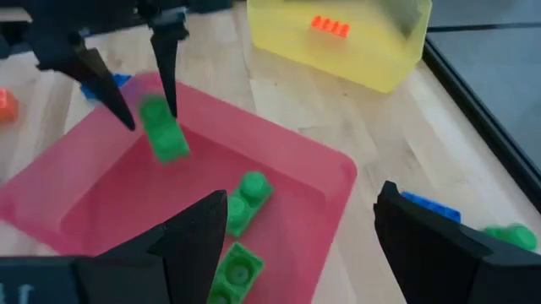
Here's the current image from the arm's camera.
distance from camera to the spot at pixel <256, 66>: 41.5 cm
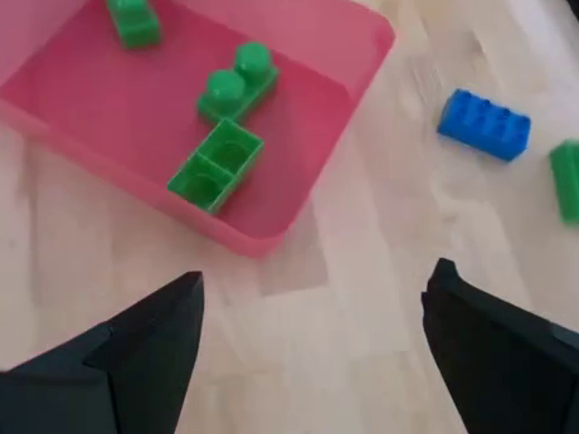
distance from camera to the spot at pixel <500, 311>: 8.0 cm
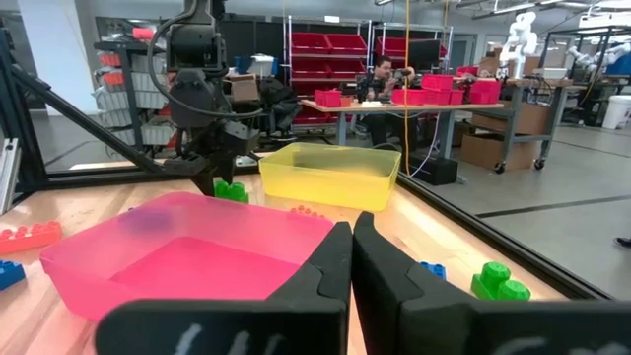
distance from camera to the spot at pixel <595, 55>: 419.8 cm
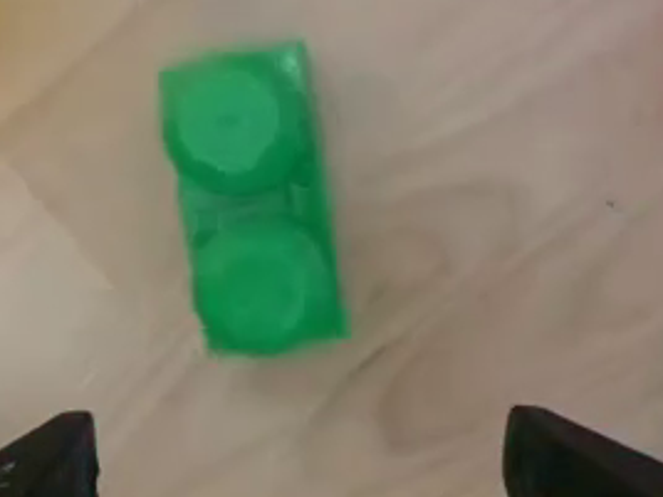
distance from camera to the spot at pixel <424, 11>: 18.2 cm
